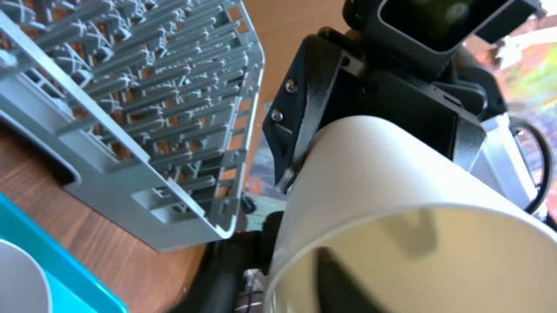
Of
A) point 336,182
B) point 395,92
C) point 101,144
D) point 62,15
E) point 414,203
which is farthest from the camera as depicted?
point 62,15

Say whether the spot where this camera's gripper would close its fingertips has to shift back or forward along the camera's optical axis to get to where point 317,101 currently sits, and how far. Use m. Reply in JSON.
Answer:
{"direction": "forward", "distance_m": 0.041}

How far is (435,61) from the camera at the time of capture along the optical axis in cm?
15.1

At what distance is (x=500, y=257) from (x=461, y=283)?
0.061 feet

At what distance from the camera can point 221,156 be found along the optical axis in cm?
45.8

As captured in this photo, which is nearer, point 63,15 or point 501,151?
point 501,151

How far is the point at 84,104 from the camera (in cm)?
20.6

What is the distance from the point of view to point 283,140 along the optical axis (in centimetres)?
15.8

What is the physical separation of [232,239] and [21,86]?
34.2 cm

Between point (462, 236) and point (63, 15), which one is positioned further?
point (63, 15)

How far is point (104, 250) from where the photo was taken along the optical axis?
1.000 ft

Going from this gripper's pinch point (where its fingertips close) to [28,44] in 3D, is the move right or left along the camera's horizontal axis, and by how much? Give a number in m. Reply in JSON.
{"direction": "left", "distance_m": 0.157}

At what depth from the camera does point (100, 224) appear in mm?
308

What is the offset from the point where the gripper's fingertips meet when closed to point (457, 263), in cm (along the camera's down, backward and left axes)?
(0.6, -1.0, -6.8)

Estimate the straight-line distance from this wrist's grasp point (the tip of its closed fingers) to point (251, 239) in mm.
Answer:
372

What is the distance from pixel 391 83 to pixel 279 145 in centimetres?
7.1

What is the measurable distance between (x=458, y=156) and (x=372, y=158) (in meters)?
0.08

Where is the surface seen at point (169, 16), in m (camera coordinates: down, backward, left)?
(-0.209, -0.417, 0.163)

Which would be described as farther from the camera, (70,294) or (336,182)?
(70,294)

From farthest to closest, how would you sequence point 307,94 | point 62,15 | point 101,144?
point 62,15 → point 101,144 → point 307,94

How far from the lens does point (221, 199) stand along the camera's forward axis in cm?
38.9

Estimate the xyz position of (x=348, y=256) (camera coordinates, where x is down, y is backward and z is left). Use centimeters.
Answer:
(4.3, -12.1, -3.0)

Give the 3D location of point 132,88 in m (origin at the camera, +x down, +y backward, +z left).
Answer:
(-0.094, -0.381, 0.199)

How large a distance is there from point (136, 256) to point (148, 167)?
0.15 m

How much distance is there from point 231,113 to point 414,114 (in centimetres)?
35.4

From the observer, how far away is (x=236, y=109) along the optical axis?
19.50 inches

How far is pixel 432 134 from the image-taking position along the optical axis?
16.2 centimetres
